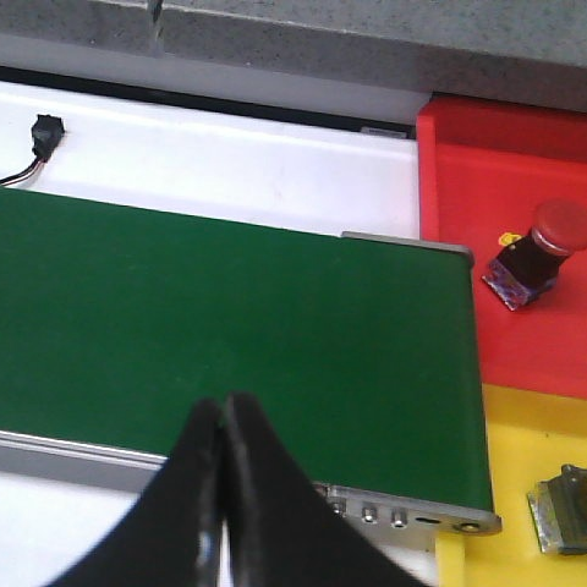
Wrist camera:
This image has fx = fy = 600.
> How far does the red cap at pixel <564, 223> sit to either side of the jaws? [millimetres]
right 204 millimetres
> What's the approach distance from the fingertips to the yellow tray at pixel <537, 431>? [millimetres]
210 millimetres
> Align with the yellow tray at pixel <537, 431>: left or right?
right
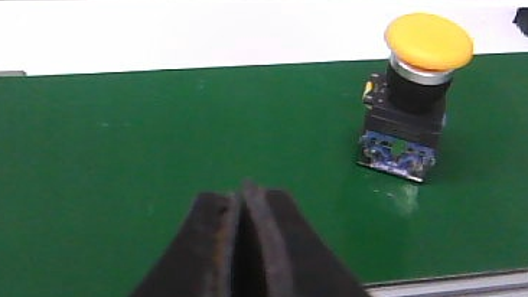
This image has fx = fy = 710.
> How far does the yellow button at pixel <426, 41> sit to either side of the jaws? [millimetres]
right 90 millimetres
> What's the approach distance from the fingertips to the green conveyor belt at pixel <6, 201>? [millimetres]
184 millimetres
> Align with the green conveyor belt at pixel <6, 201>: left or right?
left
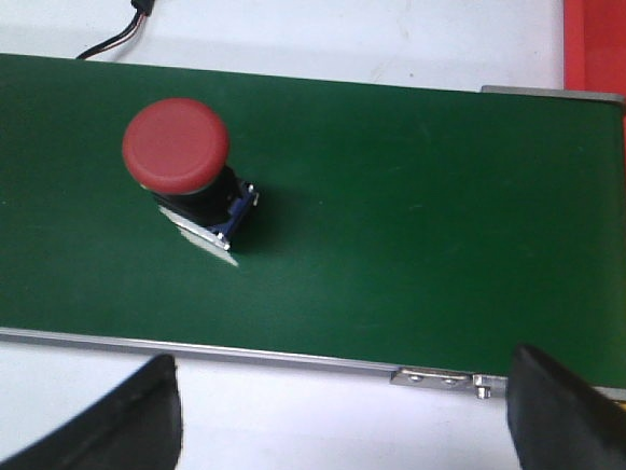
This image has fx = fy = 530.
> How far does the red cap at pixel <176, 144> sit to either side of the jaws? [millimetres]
left 60 millimetres
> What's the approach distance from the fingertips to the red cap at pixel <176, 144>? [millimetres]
90 millimetres
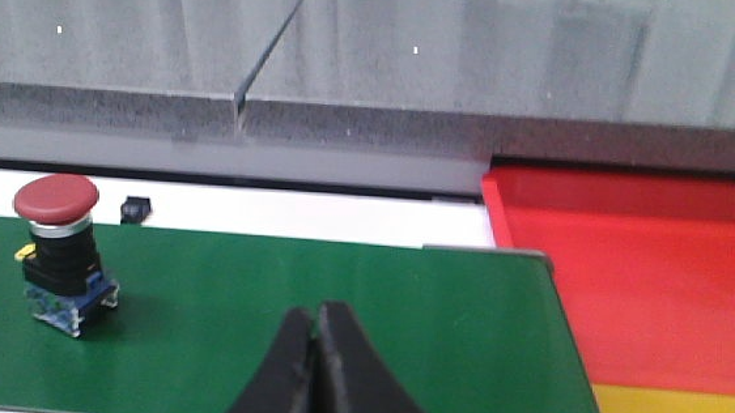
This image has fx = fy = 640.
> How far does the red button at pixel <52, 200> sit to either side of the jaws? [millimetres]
left 121 millimetres
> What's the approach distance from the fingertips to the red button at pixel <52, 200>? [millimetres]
178 millimetres
